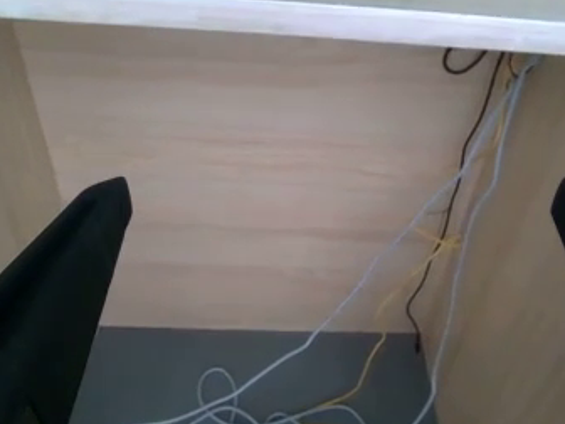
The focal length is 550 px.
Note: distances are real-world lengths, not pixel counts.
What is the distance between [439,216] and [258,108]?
400mm

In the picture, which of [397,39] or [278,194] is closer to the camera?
[397,39]

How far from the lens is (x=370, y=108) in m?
0.890

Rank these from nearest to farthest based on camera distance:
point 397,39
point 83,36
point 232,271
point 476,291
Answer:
point 397,39 → point 83,36 → point 476,291 → point 232,271

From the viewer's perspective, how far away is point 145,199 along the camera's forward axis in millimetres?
1010

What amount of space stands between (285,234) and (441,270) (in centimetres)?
31.6

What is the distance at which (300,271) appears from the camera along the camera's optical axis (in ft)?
3.779

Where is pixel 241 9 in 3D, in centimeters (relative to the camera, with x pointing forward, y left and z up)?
(26.4, 1.9, 9.4)

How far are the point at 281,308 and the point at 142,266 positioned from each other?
1.035 feet

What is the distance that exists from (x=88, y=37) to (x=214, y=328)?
705 mm

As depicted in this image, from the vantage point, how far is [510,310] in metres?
0.853

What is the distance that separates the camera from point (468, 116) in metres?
0.901

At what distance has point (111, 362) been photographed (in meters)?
1.214

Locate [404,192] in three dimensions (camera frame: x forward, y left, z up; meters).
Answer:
(1.006, -0.222, 0.034)

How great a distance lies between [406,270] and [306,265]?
0.202 metres

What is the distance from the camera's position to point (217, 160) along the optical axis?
0.952 meters

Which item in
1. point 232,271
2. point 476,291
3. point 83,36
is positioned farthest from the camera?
point 232,271

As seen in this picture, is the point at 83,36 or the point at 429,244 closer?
the point at 83,36

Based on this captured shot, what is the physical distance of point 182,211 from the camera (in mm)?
1030

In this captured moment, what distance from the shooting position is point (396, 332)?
1.273 metres

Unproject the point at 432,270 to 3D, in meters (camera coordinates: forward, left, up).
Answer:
(1.100, -0.301, -0.116)

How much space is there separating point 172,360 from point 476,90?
2.707ft

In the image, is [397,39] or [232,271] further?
[232,271]
